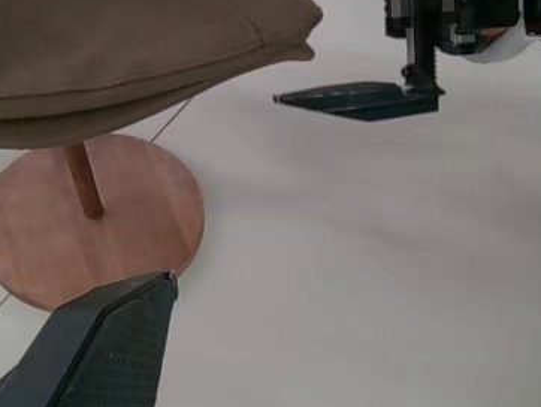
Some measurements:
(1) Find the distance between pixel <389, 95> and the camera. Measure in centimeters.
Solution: 31.0
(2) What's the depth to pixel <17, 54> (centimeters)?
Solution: 20.9
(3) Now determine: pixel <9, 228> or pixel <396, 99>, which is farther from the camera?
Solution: pixel <9, 228>
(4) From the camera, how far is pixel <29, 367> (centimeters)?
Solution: 6.9
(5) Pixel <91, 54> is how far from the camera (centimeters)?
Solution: 21.3
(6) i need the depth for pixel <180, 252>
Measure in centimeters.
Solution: 37.6
